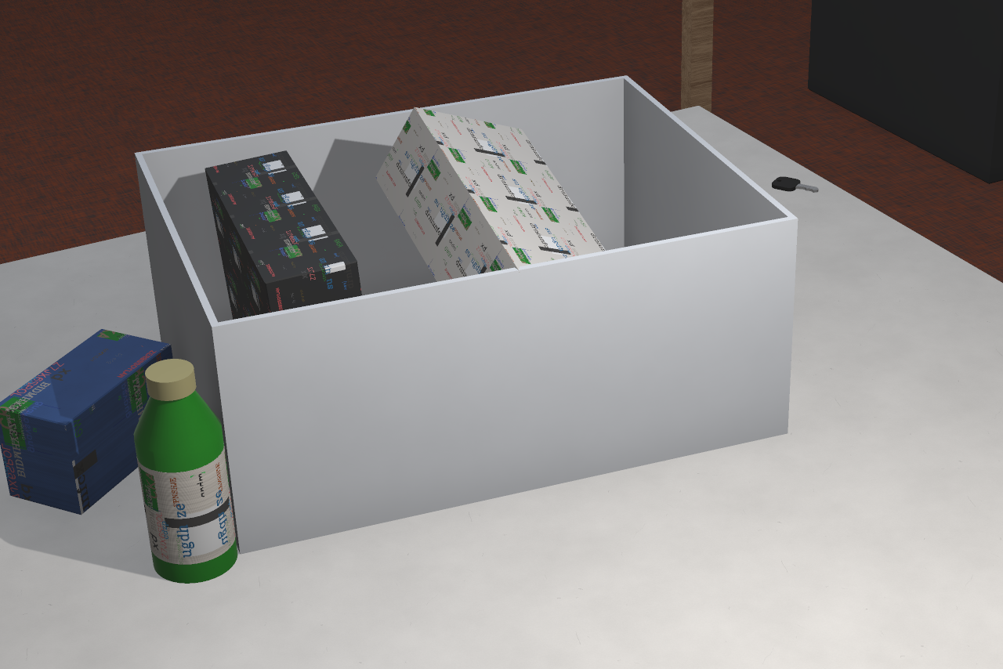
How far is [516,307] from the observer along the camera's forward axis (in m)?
1.186

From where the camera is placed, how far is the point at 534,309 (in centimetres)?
119.1

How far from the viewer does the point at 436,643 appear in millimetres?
1111

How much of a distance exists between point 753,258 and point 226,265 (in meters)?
0.400

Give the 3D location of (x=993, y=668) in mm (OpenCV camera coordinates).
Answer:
(290, 197, 1072)

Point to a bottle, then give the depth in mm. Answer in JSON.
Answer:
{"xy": [184, 478], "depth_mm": 1136}

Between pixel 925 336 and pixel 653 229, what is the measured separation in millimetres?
230

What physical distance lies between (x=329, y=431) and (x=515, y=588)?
15.7cm

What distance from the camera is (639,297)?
3.983 ft

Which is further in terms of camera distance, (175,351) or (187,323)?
(175,351)

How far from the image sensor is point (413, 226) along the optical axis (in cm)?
127.3

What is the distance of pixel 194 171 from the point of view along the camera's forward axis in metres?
1.387

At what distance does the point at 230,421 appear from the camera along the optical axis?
1.153m

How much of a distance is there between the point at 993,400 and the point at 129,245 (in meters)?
0.761

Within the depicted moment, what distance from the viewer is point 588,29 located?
4.207m

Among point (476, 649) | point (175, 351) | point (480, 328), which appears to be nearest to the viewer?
point (476, 649)

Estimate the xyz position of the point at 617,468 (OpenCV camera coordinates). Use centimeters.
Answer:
(8.1, 9.4, 127.2)

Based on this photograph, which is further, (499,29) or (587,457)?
(499,29)
